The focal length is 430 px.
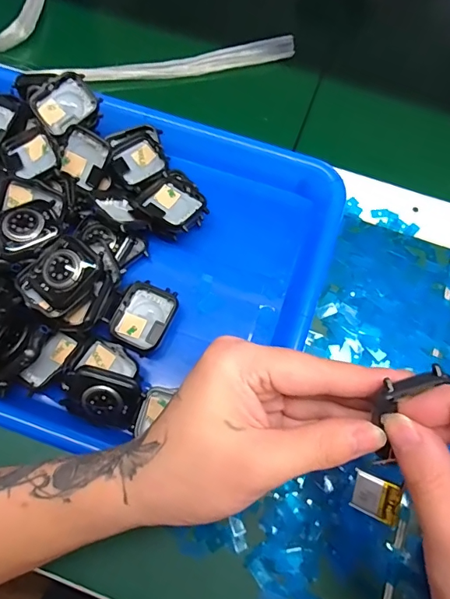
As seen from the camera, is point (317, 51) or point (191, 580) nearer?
point (191, 580)

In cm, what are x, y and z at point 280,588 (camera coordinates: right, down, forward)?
(3.3, 17.3, 25.9)

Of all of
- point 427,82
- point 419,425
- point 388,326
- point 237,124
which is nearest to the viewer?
point 419,425

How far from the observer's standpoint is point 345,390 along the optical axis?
191 millimetres

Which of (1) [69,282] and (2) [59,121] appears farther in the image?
(2) [59,121]

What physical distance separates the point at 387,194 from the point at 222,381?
0.244m

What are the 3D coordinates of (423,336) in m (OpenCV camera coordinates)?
(0.144, 0.027, 0.313)

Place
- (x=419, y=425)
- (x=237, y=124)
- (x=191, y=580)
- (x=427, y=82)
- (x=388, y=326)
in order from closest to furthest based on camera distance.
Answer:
(x=419, y=425) → (x=191, y=580) → (x=388, y=326) → (x=237, y=124) → (x=427, y=82)

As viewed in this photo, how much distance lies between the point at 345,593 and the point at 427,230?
260 millimetres

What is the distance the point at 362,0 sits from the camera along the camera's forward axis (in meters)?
0.903

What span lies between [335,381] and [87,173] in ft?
0.791

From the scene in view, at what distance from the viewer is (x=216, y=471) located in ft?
0.600

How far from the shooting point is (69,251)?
0.907ft

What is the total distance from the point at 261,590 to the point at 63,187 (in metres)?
0.296

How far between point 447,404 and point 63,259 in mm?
229

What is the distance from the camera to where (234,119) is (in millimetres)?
437

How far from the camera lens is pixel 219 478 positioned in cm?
18.3

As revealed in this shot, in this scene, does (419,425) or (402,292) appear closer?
(419,425)

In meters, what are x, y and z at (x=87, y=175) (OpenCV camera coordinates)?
(-0.103, -0.093, 0.325)

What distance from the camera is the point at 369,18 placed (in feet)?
3.010

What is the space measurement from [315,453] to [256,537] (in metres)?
0.117

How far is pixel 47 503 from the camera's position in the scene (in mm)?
203

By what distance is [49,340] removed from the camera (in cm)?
28.6
